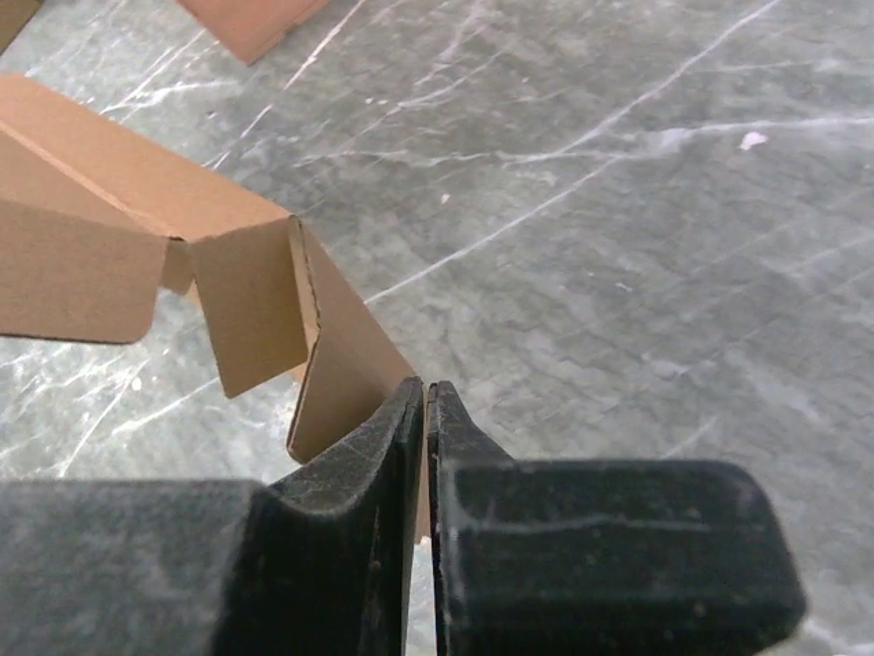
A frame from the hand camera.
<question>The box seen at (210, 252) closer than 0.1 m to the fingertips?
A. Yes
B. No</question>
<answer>A.</answer>
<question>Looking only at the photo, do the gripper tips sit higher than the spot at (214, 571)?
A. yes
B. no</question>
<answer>A.</answer>
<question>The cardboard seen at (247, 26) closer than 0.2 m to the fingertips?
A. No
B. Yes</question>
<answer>A.</answer>
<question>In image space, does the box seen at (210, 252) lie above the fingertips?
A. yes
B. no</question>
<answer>A.</answer>
